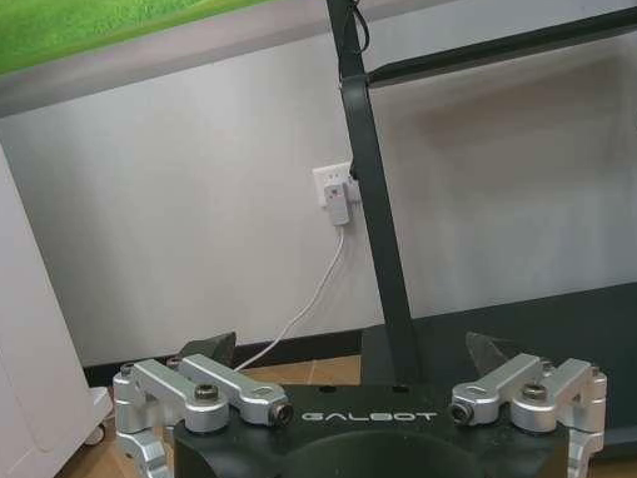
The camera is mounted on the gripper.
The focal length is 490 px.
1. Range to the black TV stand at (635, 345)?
30.4 in.
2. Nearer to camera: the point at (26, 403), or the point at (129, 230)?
The point at (26, 403).
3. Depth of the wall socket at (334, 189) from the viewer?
39.5 in.
